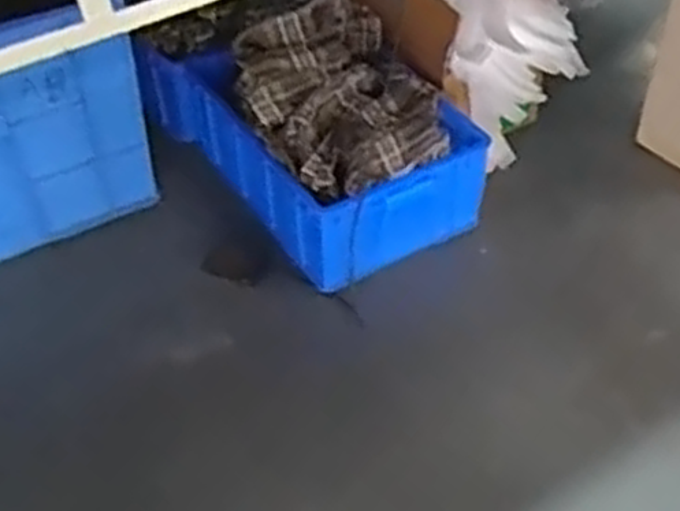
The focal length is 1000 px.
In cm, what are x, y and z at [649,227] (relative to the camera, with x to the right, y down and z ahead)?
(56.1, -5.1, 178.6)

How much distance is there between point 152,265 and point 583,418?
2.602 ft

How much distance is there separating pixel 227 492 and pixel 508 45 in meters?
0.895

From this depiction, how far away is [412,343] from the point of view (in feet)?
5.560

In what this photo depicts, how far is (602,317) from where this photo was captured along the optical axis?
172.4cm

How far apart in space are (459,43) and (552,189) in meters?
0.321

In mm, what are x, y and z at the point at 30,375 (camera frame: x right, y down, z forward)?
(-511, 199, 1692)

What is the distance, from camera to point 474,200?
5.691 feet

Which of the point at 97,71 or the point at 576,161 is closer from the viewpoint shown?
the point at 97,71

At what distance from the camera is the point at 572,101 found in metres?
1.949

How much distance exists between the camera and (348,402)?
5.194ft

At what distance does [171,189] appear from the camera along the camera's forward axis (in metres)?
1.842

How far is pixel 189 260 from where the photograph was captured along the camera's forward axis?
70.65 inches

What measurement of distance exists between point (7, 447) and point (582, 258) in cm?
102.2

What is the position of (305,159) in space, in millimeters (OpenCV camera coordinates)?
(-54, -154, 1618)

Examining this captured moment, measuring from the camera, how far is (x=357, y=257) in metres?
1.595

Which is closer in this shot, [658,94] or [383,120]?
[383,120]

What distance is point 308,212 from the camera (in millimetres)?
1631

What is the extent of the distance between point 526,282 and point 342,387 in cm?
39.8

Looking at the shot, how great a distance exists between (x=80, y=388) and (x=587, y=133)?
104.2cm
